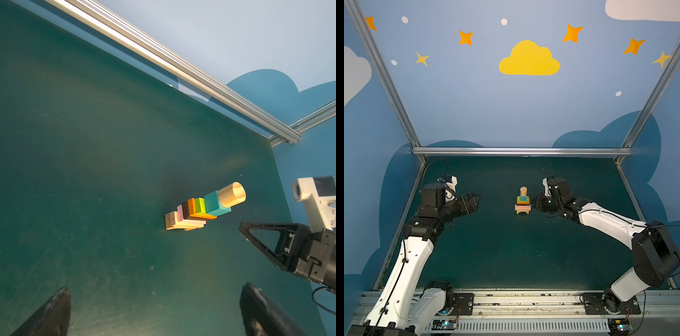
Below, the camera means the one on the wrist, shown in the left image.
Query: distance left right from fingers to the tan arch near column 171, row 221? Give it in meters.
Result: 0.035 m right.
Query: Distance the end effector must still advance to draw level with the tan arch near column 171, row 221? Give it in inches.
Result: 9.3 in forward.
